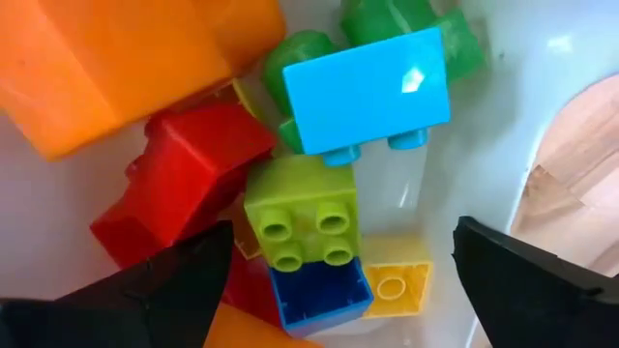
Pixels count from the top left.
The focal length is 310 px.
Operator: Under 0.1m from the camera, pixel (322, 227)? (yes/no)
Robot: Yes
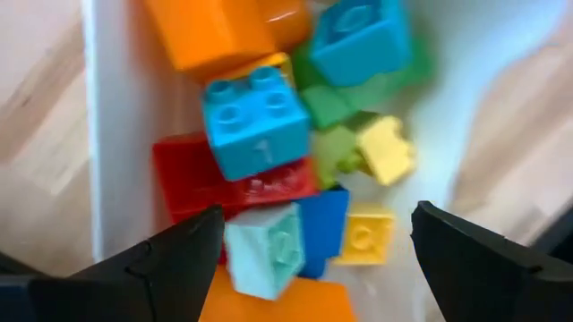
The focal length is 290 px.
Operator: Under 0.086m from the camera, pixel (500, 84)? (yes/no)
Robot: No
